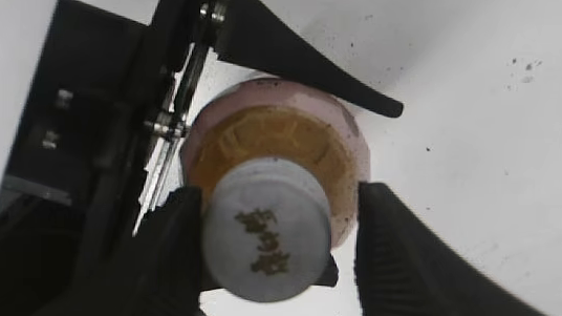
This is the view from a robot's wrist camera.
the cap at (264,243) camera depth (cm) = 11.3
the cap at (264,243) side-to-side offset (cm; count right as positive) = -0.4
